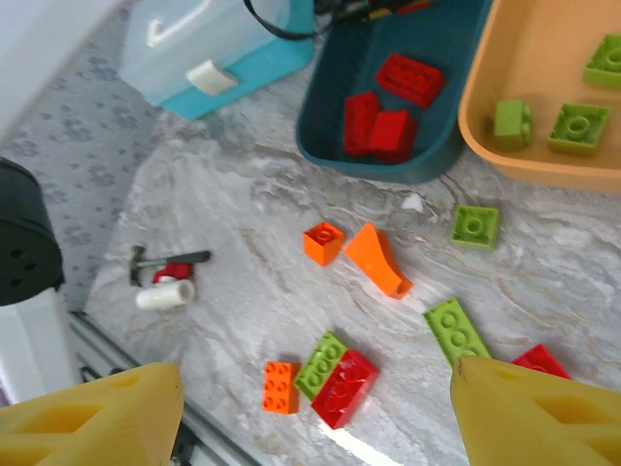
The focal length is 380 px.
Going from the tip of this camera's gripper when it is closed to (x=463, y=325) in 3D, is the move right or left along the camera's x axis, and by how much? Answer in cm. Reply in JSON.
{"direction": "right", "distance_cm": 12.2}

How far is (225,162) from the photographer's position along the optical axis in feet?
1.791

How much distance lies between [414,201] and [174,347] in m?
0.364

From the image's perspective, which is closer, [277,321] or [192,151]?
[277,321]

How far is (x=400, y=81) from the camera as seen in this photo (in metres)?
0.386

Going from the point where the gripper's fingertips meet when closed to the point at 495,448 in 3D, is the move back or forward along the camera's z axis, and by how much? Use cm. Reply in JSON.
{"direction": "back", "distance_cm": 2.0}

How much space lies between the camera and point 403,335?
0.341m

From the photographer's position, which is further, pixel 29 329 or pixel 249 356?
pixel 249 356

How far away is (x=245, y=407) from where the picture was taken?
1.361 feet

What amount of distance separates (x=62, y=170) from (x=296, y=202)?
44.9 cm

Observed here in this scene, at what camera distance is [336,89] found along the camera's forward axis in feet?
1.378

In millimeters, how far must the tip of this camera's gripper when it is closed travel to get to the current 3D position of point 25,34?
220

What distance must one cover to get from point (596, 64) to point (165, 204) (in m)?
0.558

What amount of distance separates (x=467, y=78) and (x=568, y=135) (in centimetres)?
8.9

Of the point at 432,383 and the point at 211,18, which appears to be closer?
the point at 432,383

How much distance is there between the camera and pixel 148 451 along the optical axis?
7.7 cm

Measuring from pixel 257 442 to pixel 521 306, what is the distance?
0.958 feet

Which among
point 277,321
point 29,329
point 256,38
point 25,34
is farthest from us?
point 256,38

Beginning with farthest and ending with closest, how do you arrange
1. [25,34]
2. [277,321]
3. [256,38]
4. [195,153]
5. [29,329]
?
1. [195,153]
2. [256,38]
3. [277,321]
4. [29,329]
5. [25,34]

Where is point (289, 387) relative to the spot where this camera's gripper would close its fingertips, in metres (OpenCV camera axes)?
(-0.023, 0.116, 0.277)

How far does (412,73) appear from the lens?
0.382 metres

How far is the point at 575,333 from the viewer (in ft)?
0.892

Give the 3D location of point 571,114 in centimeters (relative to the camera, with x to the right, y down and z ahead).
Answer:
(20.4, -9.4, 29.4)

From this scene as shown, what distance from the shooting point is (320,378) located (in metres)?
0.363

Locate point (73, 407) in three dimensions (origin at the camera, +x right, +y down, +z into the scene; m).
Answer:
(-0.045, 0.033, 0.071)

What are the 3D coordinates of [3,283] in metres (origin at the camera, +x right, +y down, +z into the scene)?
(-0.194, 0.032, 0.235)

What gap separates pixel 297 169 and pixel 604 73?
30.2 cm
